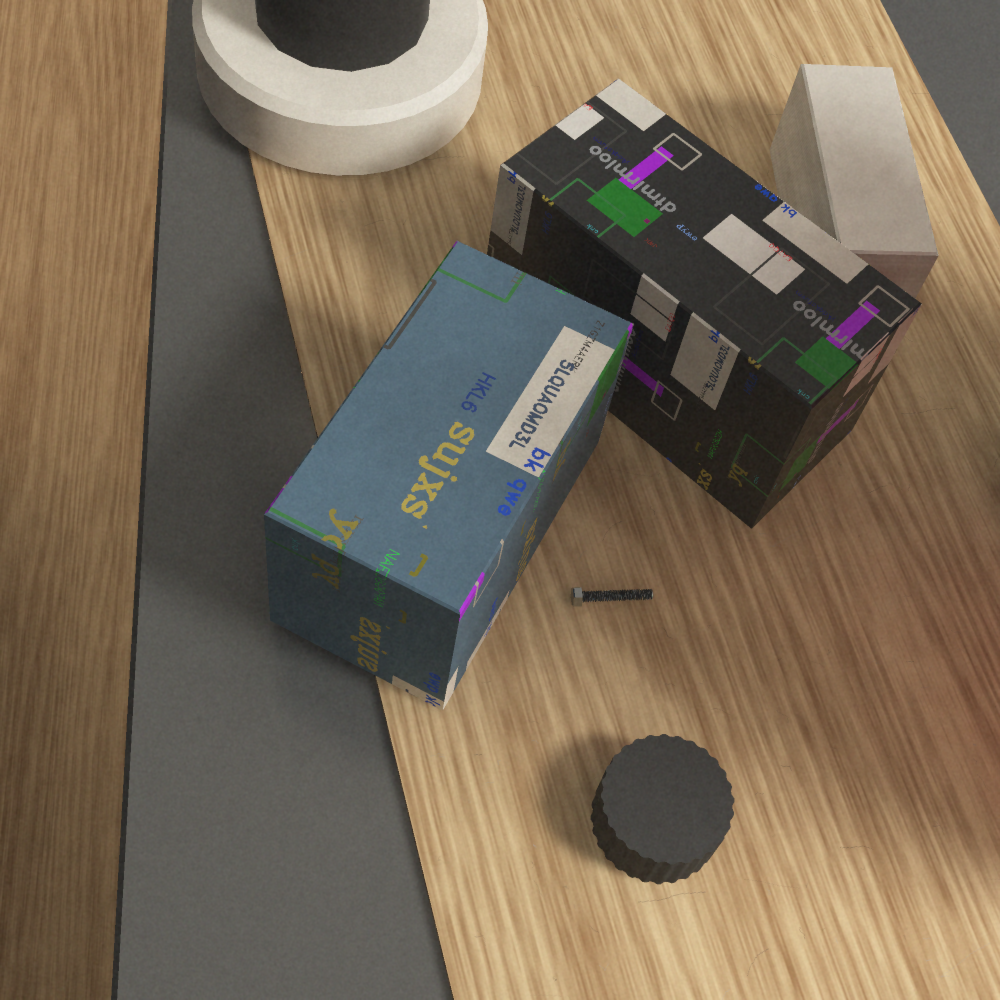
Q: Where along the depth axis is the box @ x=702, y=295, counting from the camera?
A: 19.4 inches
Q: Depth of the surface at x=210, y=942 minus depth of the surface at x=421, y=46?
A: -5.5 inches
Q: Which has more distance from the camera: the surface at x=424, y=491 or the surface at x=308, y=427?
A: the surface at x=308, y=427
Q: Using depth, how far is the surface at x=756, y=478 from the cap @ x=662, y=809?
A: 4.7 inches
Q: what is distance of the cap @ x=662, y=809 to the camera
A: 18.3 inches
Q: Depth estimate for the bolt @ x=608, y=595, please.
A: 20.3 inches
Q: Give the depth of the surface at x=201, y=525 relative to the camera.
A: 20.6 inches
